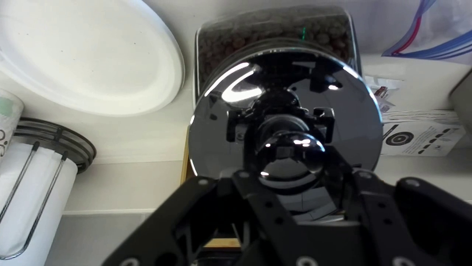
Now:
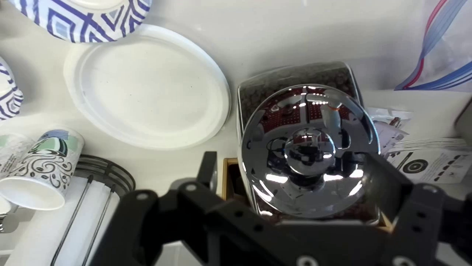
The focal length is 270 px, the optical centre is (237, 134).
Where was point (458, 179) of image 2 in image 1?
[444, 152]
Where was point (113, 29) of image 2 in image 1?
out of view
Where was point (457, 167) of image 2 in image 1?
[445, 140]
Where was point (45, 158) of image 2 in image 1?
out of view
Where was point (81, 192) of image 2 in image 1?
[24, 161]
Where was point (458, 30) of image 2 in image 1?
out of view
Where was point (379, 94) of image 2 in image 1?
[365, 59]
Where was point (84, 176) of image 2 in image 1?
[28, 142]
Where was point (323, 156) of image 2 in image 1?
moved
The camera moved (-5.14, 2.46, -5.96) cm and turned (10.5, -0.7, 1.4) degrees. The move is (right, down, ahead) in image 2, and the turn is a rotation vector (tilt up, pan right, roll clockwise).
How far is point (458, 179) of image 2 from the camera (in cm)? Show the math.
Same point in image 1: (444, 152)
Lens distortion: small
With the camera's turn undone = (444, 152) rotated by (-10.5, 0.7, -1.4) degrees = (456, 198)
Parallax in y = 198 - 179 = 19 px
Pixels from centre = 198 - 134 = 64 px
Depth = (focal length * move down - pixels from centre * move ahead) / parallax = (270 * 2.46 - 64 * (-5.96)) / 19 = (664.2 - (-381.44)) / 19 = 1045.64 / 19 = 55.0 cm
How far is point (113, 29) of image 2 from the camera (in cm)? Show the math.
Same point in image 1: out of view, so can't triangulate
Depth ~ 29.1 cm
